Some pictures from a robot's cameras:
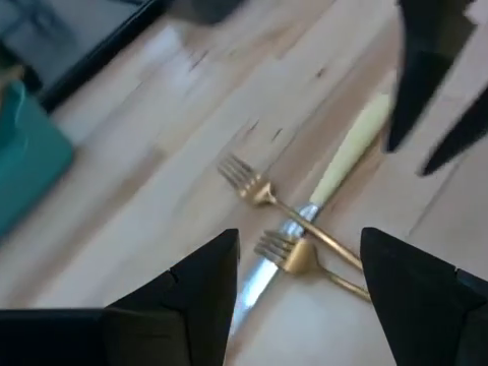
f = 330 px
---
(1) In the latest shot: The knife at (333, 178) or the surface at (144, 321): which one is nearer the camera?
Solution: The surface at (144, 321)
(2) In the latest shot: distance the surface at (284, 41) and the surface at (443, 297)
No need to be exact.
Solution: Roughly 34 cm
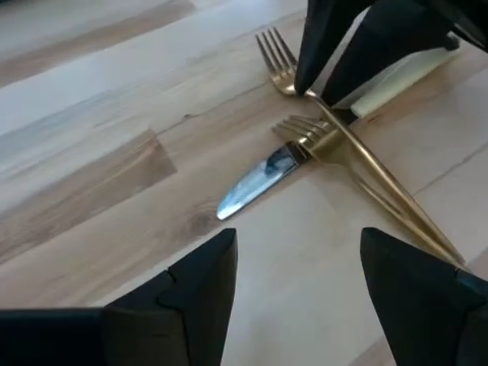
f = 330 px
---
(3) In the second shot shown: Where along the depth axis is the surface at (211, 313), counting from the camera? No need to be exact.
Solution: Roughly 8 cm
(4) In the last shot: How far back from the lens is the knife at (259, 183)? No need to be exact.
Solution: Roughly 19 cm
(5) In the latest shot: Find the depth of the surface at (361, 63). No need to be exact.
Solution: Roughly 19 cm
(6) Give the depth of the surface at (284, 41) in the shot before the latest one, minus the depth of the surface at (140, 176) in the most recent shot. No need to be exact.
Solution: 16 cm
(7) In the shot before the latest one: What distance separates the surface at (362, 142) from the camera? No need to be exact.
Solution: Roughly 25 cm
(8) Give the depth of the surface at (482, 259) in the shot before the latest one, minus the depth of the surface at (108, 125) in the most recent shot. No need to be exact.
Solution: -4 cm
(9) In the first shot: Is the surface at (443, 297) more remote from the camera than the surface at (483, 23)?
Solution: Nope
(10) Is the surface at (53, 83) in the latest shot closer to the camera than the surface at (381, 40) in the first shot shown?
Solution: Yep
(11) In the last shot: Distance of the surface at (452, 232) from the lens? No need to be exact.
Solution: Roughly 17 cm
